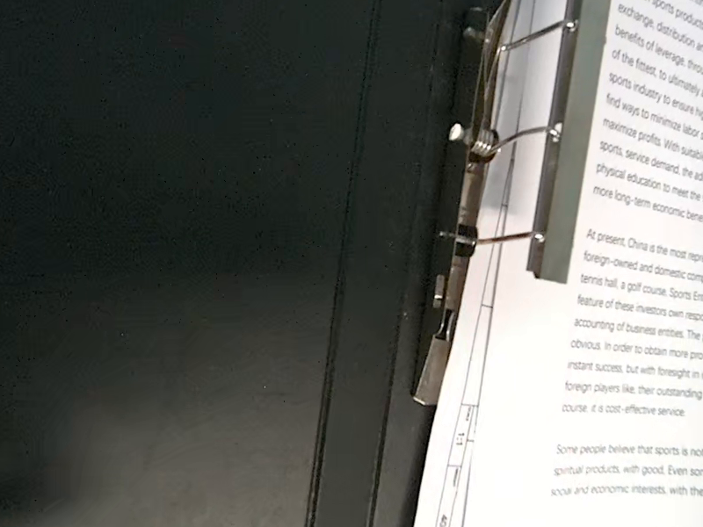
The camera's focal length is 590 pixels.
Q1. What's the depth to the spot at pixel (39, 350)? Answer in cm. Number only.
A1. 11.9

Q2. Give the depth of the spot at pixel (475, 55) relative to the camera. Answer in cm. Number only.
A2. 15.5

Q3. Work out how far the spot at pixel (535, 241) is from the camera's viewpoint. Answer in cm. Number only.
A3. 14.8

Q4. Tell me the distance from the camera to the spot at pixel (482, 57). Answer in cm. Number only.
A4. 15.5

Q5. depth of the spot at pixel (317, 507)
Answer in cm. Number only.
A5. 14.6

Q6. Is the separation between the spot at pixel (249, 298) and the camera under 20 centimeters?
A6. Yes

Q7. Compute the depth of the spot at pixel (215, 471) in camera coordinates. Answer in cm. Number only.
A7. 13.5

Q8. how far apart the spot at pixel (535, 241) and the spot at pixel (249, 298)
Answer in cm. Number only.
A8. 7.3

